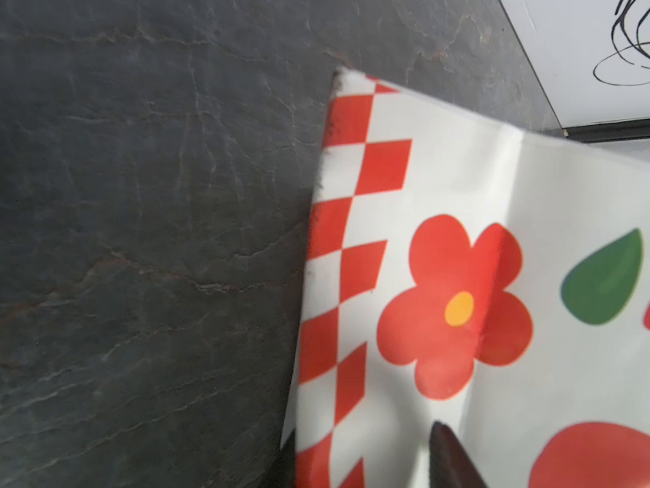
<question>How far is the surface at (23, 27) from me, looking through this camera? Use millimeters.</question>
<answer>About 107 mm.</answer>
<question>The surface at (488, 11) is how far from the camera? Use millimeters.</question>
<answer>About 342 mm.</answer>
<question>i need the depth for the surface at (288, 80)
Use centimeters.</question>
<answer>About 16.9 cm.</answer>
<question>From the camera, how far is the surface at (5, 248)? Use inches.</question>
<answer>About 4.2 in.</answer>
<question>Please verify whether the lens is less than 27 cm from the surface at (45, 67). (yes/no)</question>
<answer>Yes.</answer>
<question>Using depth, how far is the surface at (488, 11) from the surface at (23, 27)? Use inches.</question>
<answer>About 14.9 in.</answer>
